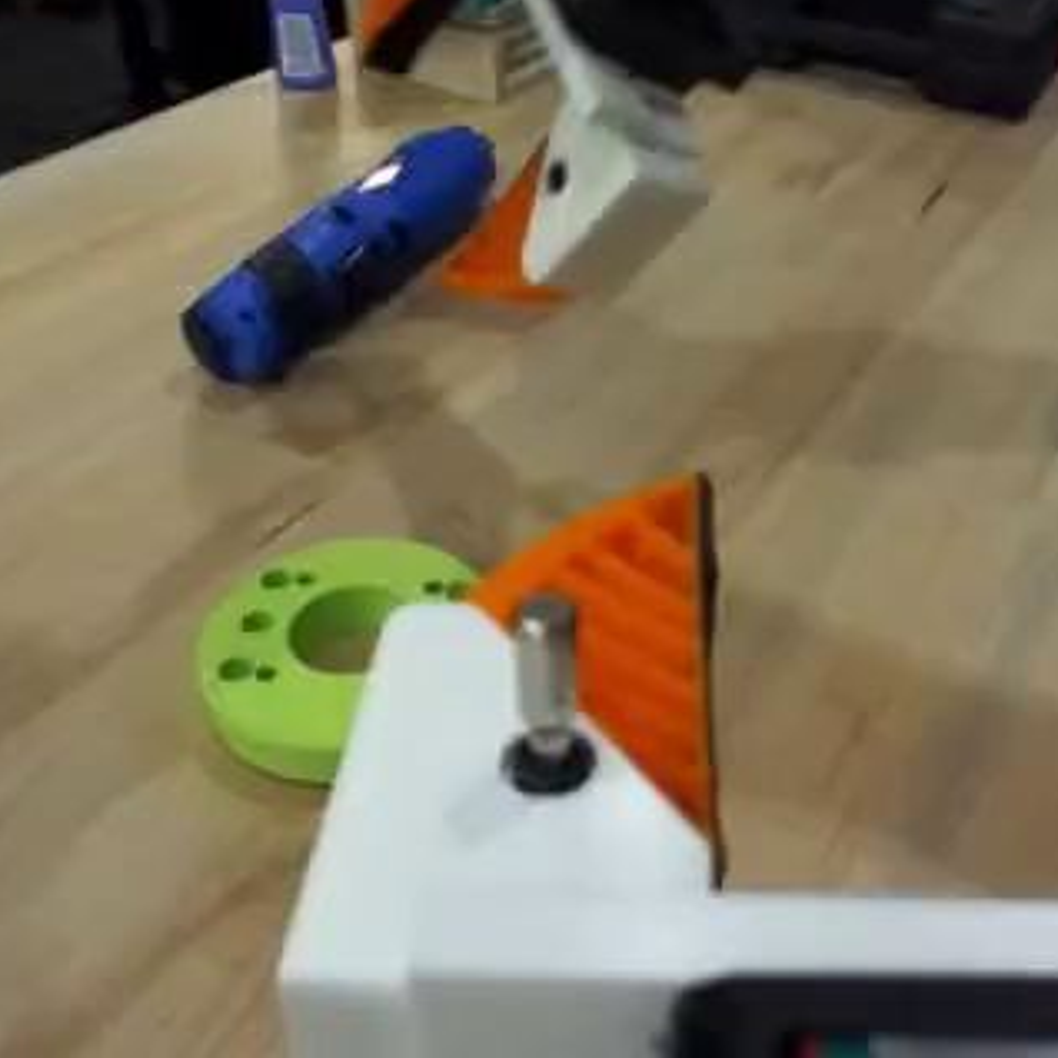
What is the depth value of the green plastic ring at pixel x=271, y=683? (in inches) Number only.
14
